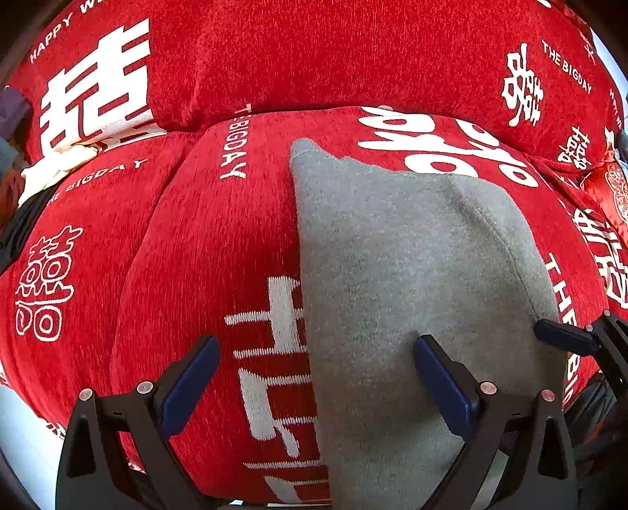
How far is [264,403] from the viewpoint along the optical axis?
137 mm

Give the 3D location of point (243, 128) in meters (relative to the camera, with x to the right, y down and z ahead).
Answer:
(-0.110, -0.216, 0.326)

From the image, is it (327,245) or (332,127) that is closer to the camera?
(327,245)

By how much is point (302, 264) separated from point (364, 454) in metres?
0.134

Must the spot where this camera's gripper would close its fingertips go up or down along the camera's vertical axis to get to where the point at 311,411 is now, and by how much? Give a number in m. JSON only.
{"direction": "down", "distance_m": 0.058}

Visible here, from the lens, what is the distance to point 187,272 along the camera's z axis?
18.3 centimetres

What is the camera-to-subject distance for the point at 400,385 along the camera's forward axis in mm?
126

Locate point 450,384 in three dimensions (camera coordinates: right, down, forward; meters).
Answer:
(0.058, 0.051, 0.083)

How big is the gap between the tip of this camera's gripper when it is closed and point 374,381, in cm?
5.1

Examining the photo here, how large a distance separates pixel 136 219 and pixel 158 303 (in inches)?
5.84

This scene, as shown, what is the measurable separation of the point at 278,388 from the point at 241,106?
405 millimetres

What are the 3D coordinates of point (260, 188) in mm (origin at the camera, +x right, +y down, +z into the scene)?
(-55, -80, 237)

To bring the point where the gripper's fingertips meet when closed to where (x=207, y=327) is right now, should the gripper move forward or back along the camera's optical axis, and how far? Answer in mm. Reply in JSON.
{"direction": "forward", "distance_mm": 29}

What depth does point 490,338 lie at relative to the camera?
0.377ft

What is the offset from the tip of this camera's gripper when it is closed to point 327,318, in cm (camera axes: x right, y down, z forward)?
(0.9, -0.2, 2.0)

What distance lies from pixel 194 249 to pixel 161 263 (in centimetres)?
3.6

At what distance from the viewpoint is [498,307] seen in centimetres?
12.1

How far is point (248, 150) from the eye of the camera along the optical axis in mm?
286

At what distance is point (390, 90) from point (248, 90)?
229 millimetres

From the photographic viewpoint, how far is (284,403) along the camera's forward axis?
0.137 m

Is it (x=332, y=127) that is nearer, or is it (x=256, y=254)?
(x=256, y=254)

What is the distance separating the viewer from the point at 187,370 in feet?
0.275

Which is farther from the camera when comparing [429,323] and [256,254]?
[256,254]

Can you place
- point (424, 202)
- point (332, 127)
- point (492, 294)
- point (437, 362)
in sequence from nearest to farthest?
point (437, 362) → point (492, 294) → point (424, 202) → point (332, 127)

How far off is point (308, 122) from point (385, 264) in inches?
11.10

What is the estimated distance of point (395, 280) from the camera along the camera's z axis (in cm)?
14.5

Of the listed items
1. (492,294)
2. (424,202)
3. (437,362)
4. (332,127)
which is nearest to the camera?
(437,362)
